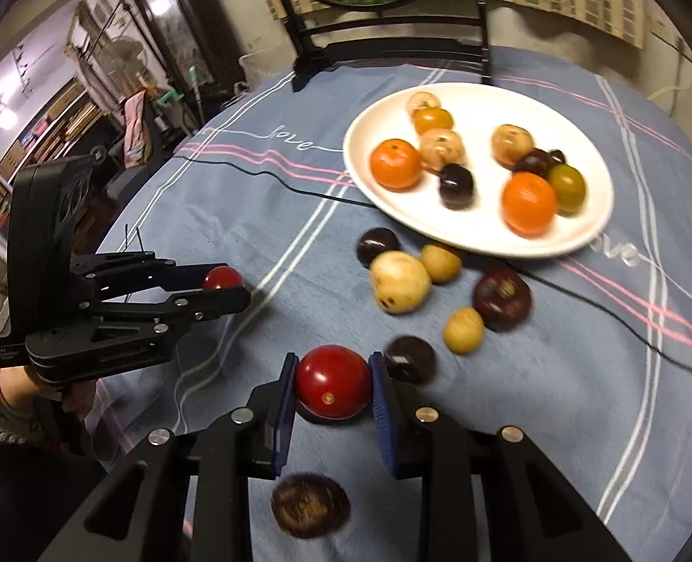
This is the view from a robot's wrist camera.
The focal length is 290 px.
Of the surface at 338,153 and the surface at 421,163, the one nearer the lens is the surface at 421,163.
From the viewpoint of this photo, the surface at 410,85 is 36 cm away.
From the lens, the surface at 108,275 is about 14 cm away.
